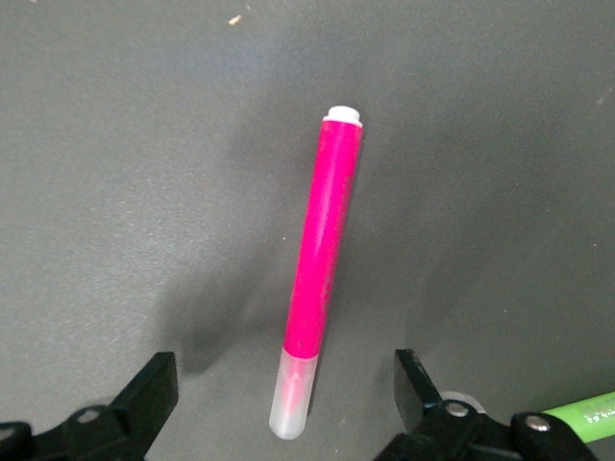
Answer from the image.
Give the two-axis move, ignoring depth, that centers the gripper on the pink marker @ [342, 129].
2.2 cm to the right / 10.3 cm up
